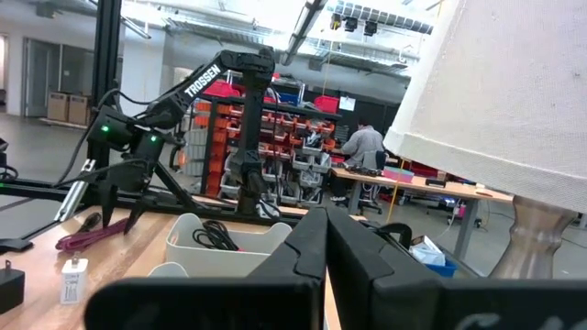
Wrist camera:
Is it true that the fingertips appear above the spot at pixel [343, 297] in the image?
yes
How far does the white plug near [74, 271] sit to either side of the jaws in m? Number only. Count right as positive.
-0.290
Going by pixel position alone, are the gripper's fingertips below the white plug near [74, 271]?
no
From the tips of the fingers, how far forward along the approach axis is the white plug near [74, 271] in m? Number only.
0.204
